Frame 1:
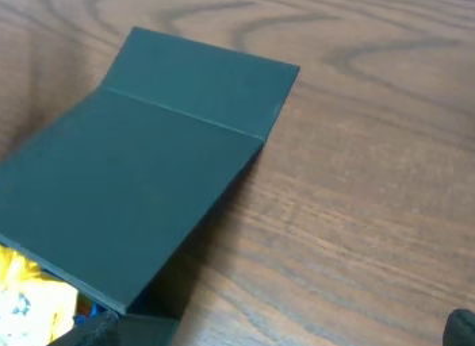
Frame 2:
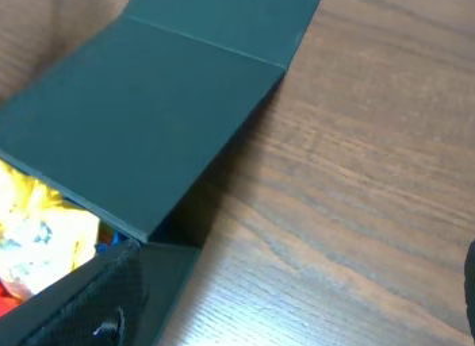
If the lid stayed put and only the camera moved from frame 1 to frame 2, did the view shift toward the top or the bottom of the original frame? the bottom
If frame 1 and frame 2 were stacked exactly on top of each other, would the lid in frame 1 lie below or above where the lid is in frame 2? below
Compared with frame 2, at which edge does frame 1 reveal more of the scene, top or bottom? top
